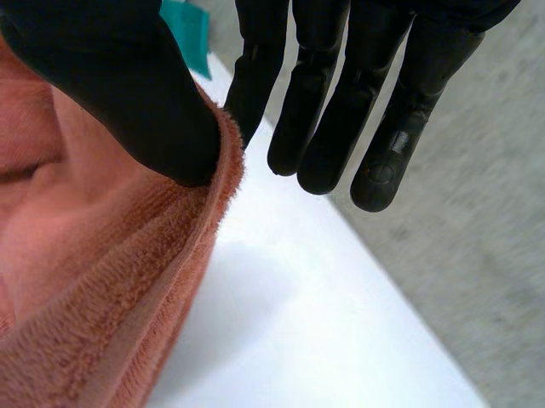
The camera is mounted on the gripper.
Query: From where this photo was taken, how far away is the point at 295,181?
[A] 1009 millimetres [B] 1594 millimetres [C] 639 millimetres
Result: C
Query: From where this photo was taken, how far away is the point at 353,277?
[A] 253 millimetres [B] 543 millimetres [C] 1164 millimetres
Result: B
Query: From where this photo was taken, how far away is the point at 224,318?
[A] 323 millimetres [B] 85 millimetres [C] 166 millimetres [D] 630 millimetres
Result: A
